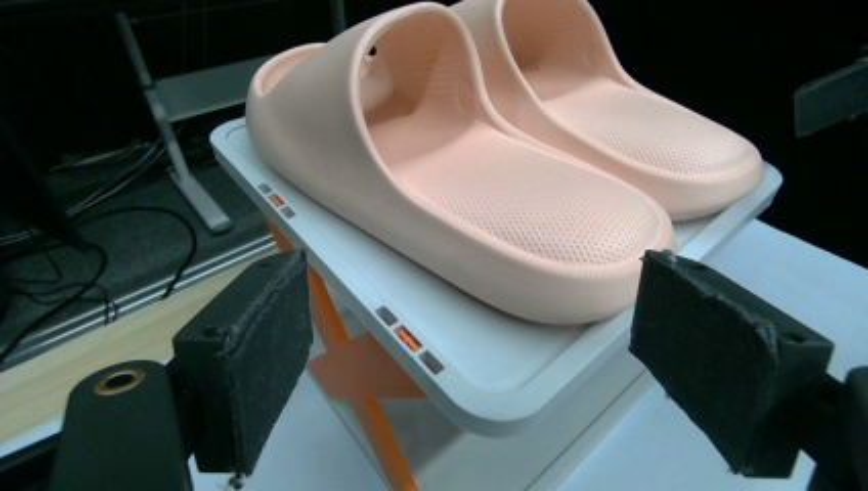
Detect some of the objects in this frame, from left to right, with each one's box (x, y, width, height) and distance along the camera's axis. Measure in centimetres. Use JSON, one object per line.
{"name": "pink slide sandal", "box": [246, 2, 428, 321], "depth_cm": 26.0}
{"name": "pink slide sandal", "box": [452, 0, 312, 221], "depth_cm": 30.1}

